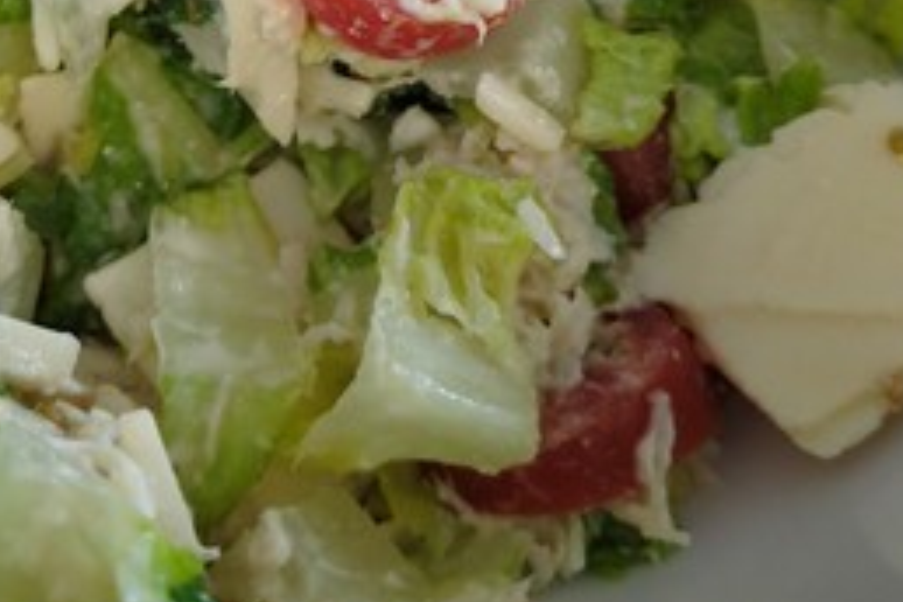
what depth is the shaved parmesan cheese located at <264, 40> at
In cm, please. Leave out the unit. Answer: 35.6
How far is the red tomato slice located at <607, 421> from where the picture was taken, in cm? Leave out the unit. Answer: 33.6
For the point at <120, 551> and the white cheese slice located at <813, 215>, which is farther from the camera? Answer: white cheese slice located at <813, 215>
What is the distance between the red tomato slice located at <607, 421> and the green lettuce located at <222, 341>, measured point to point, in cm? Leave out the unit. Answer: 4.6
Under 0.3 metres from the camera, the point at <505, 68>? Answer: no
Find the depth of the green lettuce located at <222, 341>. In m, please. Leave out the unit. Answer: 0.339
